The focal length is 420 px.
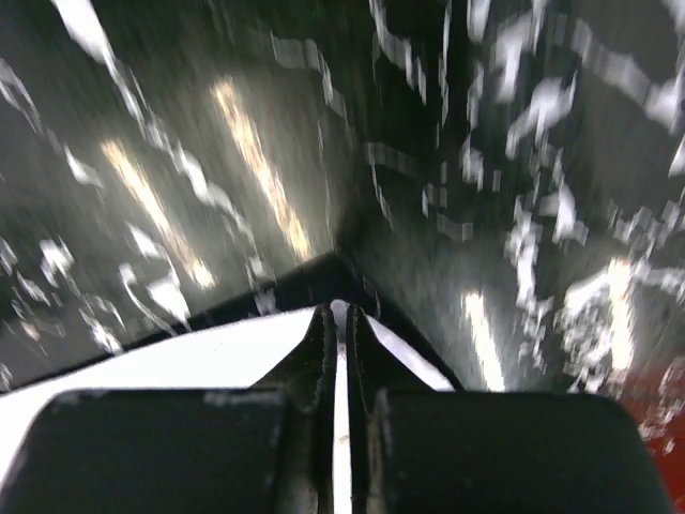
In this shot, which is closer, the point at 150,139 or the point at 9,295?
the point at 150,139

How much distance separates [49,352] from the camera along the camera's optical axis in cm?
20.7

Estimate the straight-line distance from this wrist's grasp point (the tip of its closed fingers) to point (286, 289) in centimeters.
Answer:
3.3

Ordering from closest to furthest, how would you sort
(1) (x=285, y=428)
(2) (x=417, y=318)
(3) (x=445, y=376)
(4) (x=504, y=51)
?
(1) (x=285, y=428)
(4) (x=504, y=51)
(2) (x=417, y=318)
(3) (x=445, y=376)

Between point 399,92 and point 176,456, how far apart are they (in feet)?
0.383

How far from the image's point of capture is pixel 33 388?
0.739ft

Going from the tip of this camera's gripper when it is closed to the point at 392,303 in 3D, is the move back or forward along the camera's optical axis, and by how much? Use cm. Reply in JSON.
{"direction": "forward", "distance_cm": 2.3}

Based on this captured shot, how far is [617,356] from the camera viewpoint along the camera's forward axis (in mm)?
182

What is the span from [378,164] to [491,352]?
0.336 ft

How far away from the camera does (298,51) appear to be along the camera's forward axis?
0.119m

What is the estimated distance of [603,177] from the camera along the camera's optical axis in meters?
0.135

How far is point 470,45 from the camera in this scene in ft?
0.378

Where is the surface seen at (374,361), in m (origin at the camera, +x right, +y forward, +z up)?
(0.006, 0.094, -0.022)

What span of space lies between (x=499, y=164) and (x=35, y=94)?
14.9 cm

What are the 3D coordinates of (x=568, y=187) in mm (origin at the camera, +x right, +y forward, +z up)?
(73, 138, 24)

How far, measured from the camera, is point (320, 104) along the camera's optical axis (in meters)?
0.128

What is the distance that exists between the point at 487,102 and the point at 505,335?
0.328ft

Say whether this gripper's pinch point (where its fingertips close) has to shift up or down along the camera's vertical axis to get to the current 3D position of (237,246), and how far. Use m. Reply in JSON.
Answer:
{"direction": "up", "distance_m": 0.025}

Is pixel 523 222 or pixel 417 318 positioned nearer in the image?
pixel 523 222

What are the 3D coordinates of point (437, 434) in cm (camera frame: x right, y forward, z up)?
(0.7, 3.2, -1.3)

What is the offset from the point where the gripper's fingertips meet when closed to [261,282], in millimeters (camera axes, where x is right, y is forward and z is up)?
(-33, 21, 11)

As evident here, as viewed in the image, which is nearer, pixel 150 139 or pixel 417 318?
pixel 150 139

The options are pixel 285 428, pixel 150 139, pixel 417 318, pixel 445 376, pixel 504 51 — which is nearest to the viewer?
pixel 285 428

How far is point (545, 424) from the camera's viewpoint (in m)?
0.032

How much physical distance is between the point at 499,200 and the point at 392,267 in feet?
0.150

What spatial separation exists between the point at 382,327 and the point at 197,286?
8.0cm

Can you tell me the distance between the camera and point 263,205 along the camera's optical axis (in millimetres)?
149
